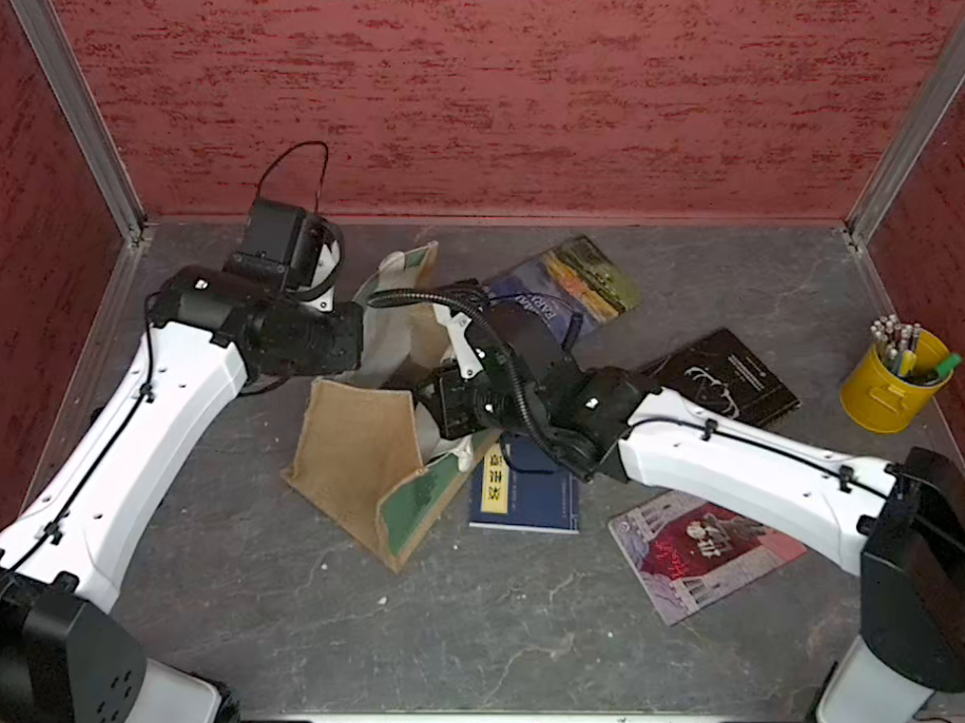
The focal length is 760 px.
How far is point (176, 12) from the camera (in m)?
0.982
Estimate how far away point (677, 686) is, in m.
0.806
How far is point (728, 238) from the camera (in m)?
1.216
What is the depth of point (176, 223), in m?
1.231
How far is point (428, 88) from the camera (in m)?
1.063
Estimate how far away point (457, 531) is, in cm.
90.9
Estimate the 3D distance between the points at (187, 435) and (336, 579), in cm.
44.3
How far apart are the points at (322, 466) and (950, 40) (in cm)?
97.6
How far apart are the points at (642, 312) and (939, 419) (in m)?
0.433
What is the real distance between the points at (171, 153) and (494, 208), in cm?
50.6
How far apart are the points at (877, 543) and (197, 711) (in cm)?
53.6
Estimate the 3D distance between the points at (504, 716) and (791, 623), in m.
0.335
